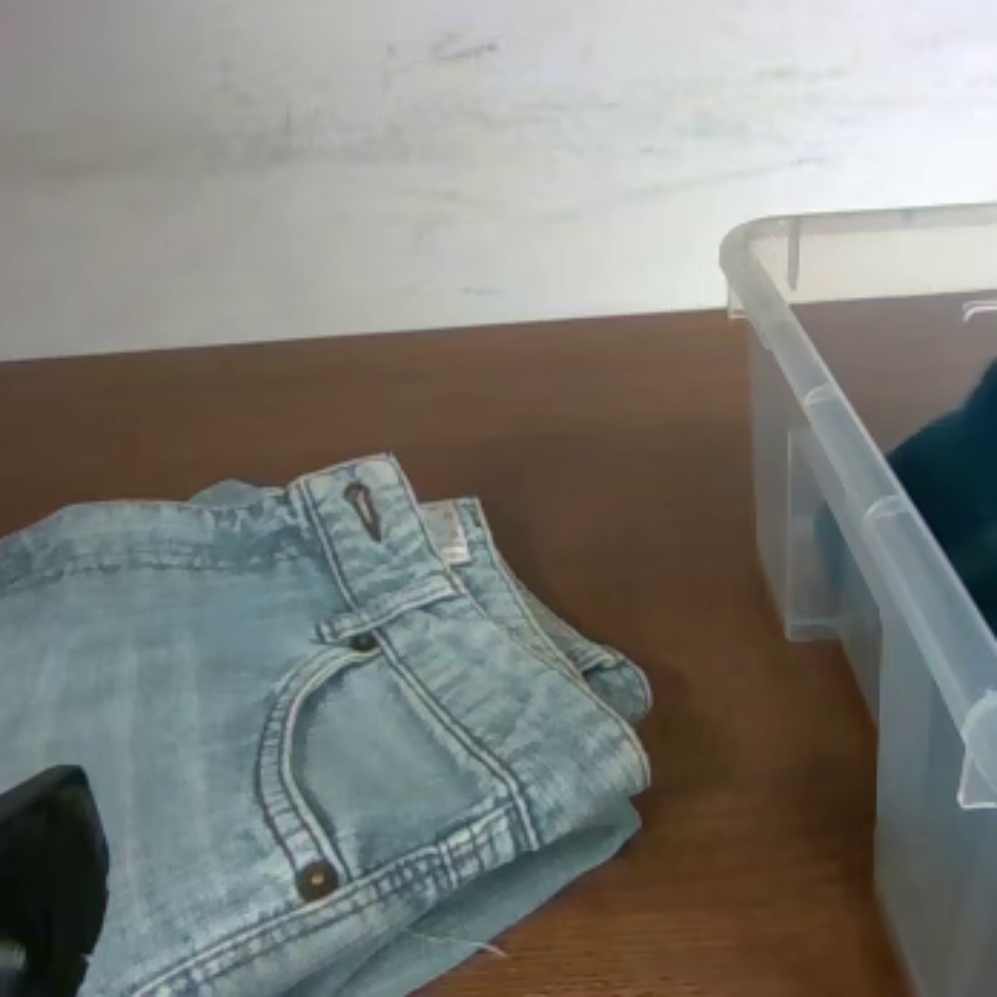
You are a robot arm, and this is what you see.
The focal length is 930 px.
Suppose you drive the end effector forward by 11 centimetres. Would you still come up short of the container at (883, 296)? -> yes
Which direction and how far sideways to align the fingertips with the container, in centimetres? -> For the container: 12.3 centimetres to the right.
